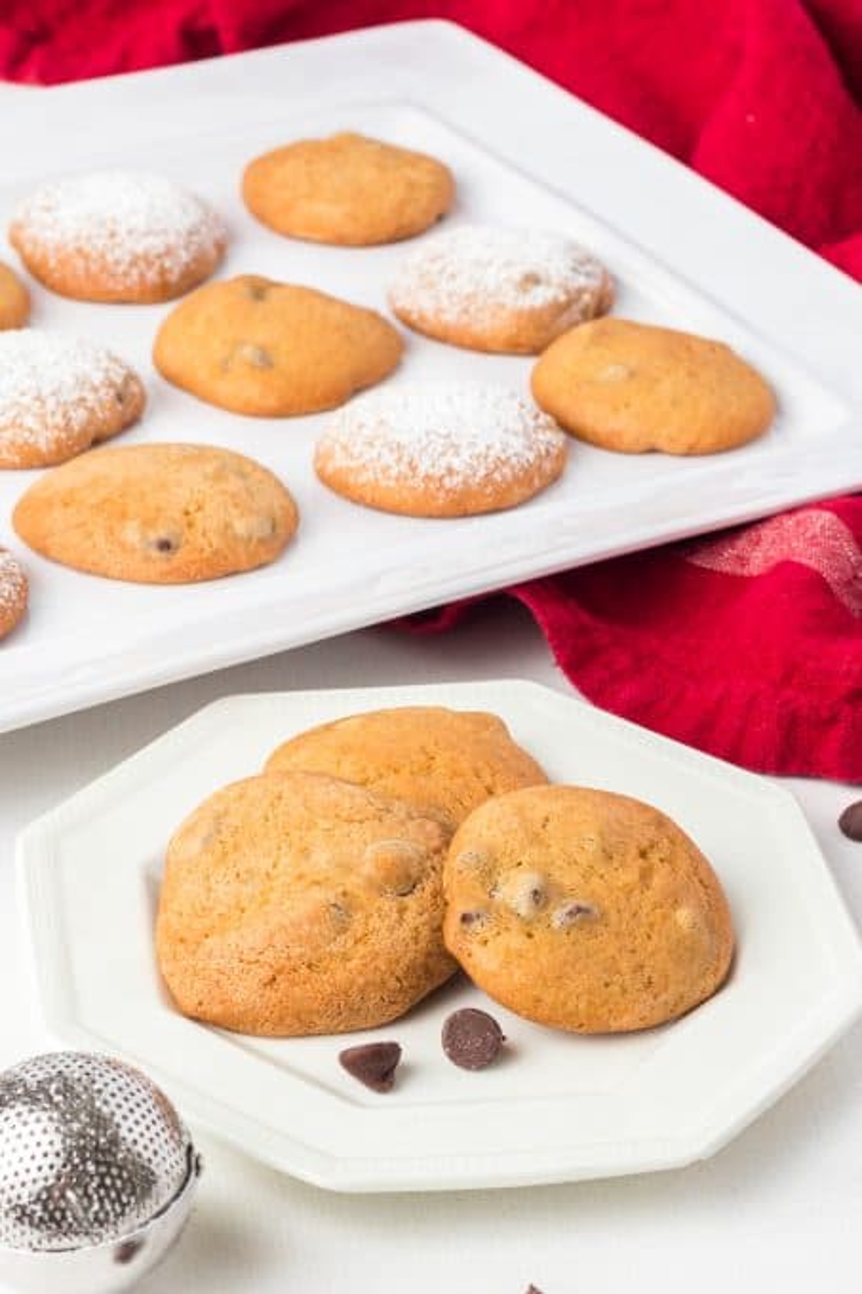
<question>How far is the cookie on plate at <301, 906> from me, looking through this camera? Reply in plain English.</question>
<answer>The cookie on plate at <301, 906> is at a depth of 598 millimetres.</answer>
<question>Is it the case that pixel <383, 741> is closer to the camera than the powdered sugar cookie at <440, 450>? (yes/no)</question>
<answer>Yes.</answer>
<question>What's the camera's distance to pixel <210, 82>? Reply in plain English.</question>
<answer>The estimated depth of pixel <210, 82> from the camera is 956 millimetres.</answer>
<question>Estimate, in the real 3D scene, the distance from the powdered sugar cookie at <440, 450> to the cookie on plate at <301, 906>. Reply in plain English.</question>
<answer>Straight-line distance, the powdered sugar cookie at <440, 450> to the cookie on plate at <301, 906>: 182 millimetres.</answer>
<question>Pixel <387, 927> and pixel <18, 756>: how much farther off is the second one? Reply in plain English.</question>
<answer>The additional distance from the camera to pixel <18, 756>, beyond pixel <387, 927>, is 99 millimetres.</answer>
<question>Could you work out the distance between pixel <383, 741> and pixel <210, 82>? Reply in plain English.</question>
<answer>The distance separating pixel <383, 741> and pixel <210, 82> is roughly 372 millimetres.</answer>
